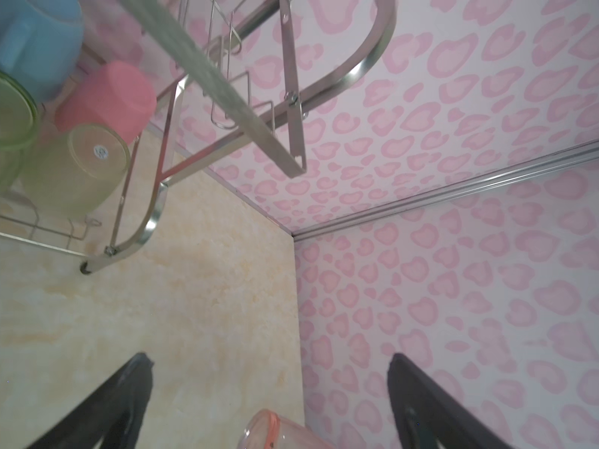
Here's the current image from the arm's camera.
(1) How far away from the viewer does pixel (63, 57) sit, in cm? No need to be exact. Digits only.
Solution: 22
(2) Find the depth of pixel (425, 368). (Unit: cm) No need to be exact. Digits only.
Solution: 70
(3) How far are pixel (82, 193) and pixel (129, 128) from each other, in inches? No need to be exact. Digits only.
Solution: 3
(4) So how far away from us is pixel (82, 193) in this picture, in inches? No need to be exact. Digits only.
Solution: 9
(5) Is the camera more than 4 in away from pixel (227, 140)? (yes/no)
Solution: Yes.
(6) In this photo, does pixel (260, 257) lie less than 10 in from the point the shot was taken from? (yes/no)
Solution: No.
